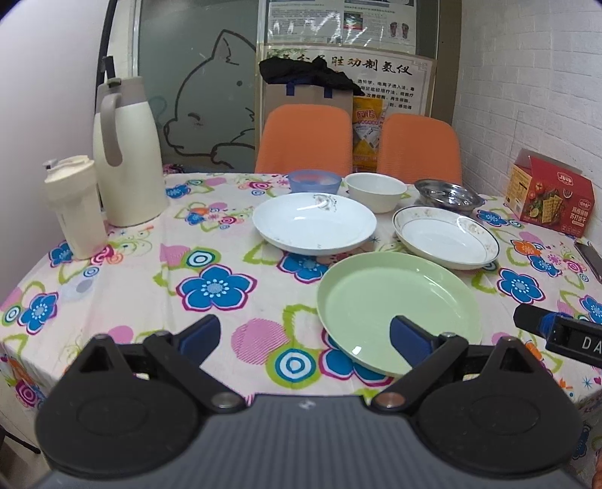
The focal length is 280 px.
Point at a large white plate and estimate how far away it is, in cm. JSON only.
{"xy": [318, 225], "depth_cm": 43.9}
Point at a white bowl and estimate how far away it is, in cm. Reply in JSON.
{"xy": [383, 186], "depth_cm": 52.7}
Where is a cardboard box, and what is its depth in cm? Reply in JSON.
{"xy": [548, 194], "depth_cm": 46.0}
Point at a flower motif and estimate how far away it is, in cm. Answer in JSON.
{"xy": [218, 287], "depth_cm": 30.4}
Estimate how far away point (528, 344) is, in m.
0.232
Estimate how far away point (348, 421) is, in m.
0.052
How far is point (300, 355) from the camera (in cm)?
23.5
